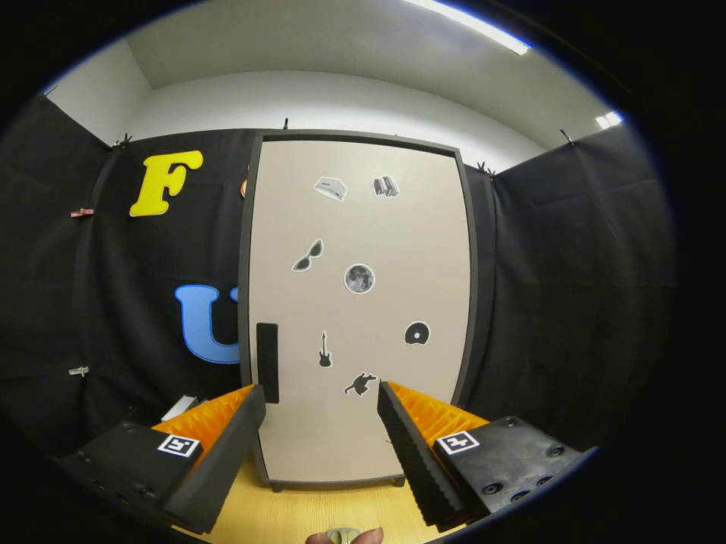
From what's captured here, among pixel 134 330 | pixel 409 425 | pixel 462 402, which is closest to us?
pixel 409 425

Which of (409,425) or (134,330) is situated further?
(134,330)

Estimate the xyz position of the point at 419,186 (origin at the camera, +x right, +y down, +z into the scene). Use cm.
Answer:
(9.8, -16.3, 38.6)

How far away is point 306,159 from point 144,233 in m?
0.757

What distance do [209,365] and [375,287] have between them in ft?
2.330

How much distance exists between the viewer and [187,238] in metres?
0.689

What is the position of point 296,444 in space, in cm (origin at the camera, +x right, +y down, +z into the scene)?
(-9.9, 34.6, 32.0)

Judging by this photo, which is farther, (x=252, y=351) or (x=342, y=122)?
(x=342, y=122)

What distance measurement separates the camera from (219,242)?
0.727 metres

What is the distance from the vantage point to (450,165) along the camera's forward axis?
1.316 feet

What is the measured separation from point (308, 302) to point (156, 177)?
92.2 cm

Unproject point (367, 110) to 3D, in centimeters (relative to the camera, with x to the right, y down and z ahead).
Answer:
(7.5, -106.5, 114.3)

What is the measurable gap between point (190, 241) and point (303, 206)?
60.0 cm

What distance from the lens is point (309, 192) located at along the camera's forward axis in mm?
353

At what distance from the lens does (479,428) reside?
2.91 inches

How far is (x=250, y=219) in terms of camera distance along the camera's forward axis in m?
0.329

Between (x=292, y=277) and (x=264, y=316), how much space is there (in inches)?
3.02

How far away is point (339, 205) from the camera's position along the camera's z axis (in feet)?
1.180

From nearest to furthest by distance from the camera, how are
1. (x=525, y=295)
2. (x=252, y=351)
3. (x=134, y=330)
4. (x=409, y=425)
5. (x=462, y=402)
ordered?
(x=409, y=425)
(x=252, y=351)
(x=134, y=330)
(x=525, y=295)
(x=462, y=402)

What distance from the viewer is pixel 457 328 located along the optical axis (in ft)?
1.253

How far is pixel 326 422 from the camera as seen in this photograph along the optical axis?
13.13 inches

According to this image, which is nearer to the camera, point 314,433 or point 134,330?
point 314,433

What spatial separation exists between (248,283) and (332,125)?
1166 mm
